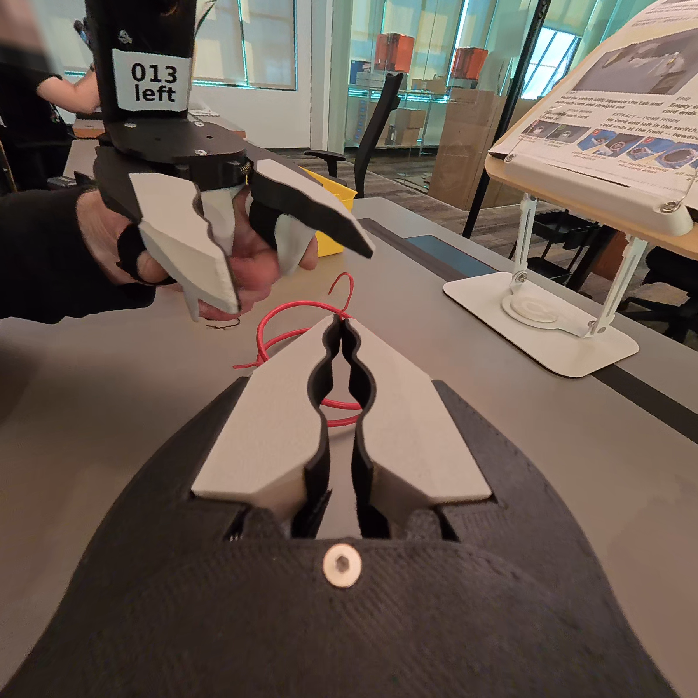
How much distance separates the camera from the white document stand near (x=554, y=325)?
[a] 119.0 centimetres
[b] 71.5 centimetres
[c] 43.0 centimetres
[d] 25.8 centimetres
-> [c] 43.0 centimetres
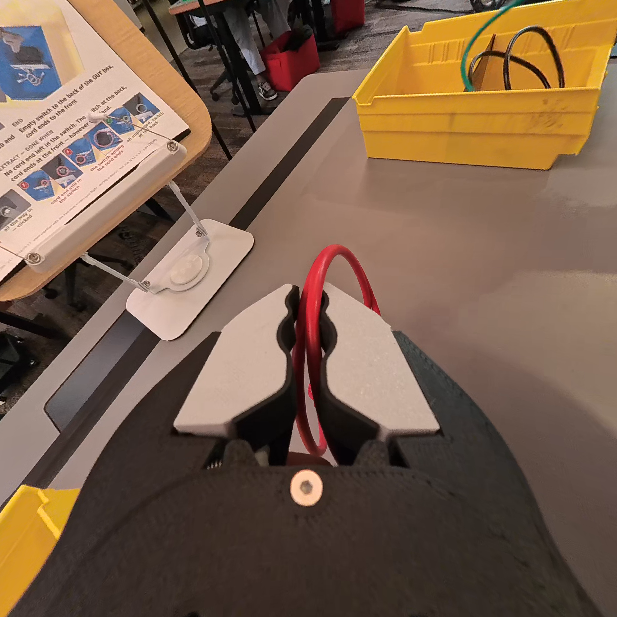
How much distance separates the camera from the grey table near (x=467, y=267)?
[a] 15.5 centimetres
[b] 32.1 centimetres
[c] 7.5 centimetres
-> [b] 32.1 centimetres
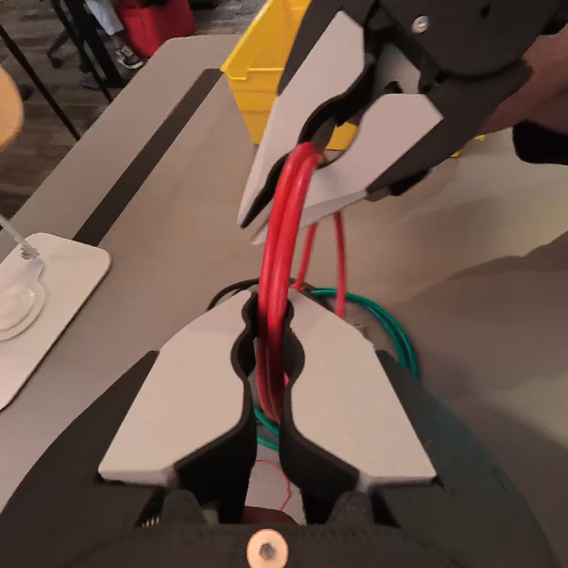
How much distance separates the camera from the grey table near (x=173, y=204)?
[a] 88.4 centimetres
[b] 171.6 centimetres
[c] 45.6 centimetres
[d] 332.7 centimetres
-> [c] 45.6 centimetres
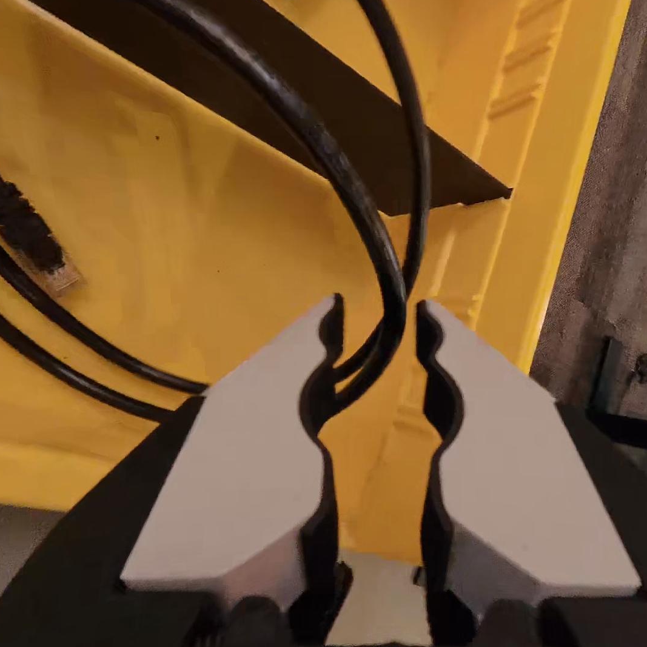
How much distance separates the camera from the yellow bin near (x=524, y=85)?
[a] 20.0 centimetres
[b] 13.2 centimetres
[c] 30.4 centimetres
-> [a] 20.0 centimetres
